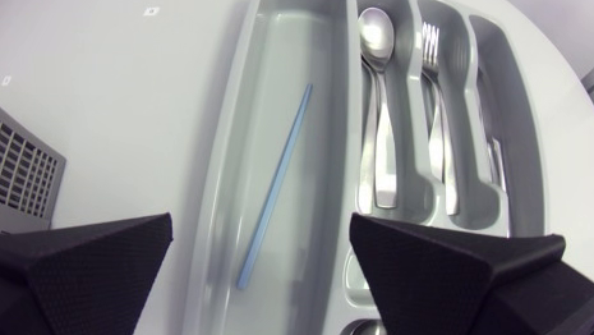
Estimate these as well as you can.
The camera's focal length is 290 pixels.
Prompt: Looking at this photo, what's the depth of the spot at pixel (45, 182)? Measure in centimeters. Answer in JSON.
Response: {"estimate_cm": 18.0}

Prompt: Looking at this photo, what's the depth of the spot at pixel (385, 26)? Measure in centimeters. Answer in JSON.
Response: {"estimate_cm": 25.9}

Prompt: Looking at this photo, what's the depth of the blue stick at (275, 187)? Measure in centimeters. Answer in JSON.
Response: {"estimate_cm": 21.8}

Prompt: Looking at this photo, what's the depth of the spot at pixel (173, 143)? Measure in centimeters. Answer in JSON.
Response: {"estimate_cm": 22.4}

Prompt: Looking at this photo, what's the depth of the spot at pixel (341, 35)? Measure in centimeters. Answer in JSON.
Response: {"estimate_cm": 23.1}

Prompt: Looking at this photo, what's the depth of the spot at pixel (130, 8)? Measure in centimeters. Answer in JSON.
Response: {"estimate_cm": 27.7}

